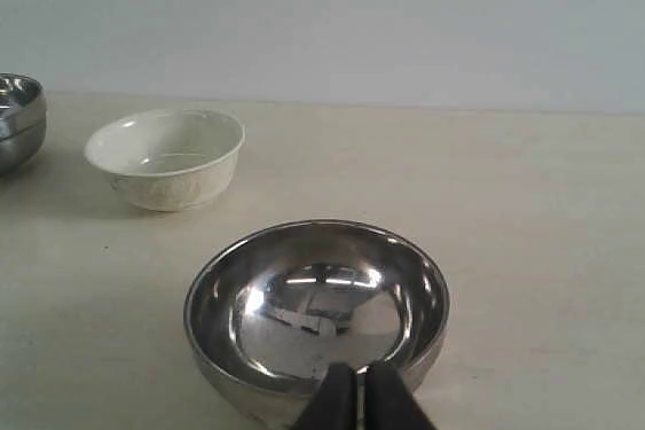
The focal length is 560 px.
<question>How far the fingers are from the steel bowl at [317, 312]? Tell me briefly.</question>
<answer>Approximately 9.1 inches.</answer>
